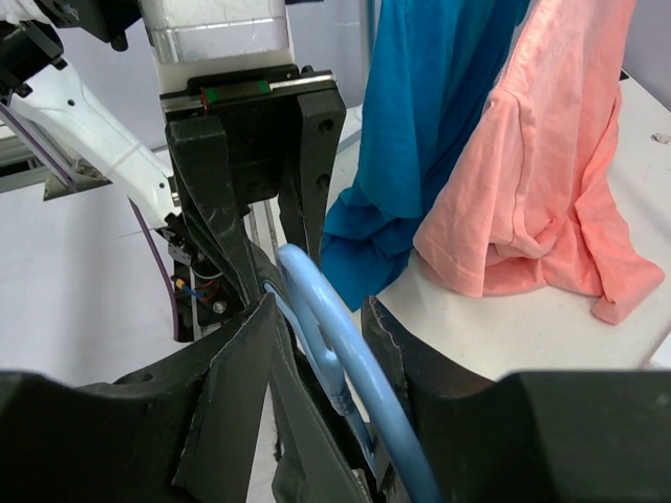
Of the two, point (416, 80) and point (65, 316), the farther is point (65, 316).
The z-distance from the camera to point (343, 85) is 79 cm.
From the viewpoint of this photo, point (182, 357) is 9 cm away.
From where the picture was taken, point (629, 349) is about 49 cm away.
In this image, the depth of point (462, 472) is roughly 5 cm.
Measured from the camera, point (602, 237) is 55 cm away.
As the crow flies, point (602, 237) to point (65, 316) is 79 cm.
